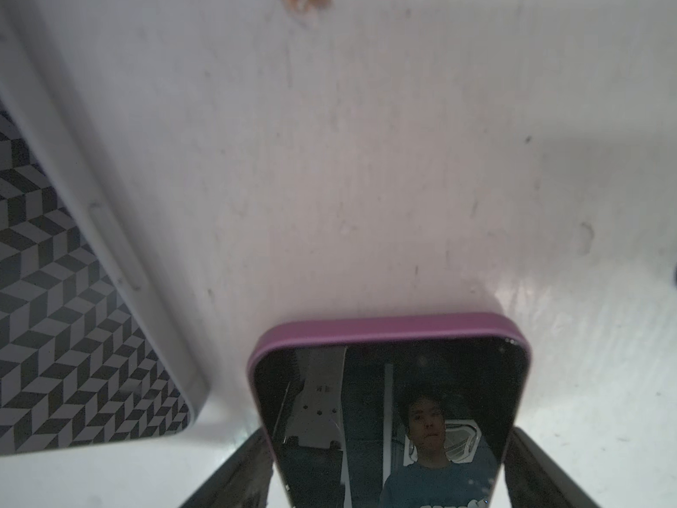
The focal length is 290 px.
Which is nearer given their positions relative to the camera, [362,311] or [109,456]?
[362,311]

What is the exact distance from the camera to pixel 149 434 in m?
0.087

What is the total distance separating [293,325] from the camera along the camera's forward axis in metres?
0.079

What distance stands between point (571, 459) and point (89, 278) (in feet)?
0.530

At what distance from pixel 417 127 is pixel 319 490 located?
0.356ft

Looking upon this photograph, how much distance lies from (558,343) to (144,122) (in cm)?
11.4

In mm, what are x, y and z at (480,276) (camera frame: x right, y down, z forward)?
(37, 5, 71)

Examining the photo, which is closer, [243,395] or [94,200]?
[94,200]

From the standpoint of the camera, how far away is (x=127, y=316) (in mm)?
78

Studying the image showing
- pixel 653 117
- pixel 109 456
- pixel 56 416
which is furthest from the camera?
pixel 109 456

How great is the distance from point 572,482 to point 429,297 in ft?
0.170

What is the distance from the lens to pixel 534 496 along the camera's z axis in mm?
64

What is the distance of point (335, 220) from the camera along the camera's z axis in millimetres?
69

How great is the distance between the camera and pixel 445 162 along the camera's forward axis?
62mm

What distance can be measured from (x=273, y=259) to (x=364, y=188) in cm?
2.8

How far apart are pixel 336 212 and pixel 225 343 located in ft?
0.159

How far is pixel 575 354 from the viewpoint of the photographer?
0.255 ft

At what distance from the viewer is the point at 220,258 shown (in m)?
0.074

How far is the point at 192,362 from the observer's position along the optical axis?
0.287ft

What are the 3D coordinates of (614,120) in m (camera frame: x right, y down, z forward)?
(0.058, -0.027, 0.055)

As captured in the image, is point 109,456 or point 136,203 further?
point 109,456

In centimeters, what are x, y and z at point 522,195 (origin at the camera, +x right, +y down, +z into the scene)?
(4.3, -1.3, 6.2)

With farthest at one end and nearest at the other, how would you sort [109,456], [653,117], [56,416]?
[109,456]
[56,416]
[653,117]
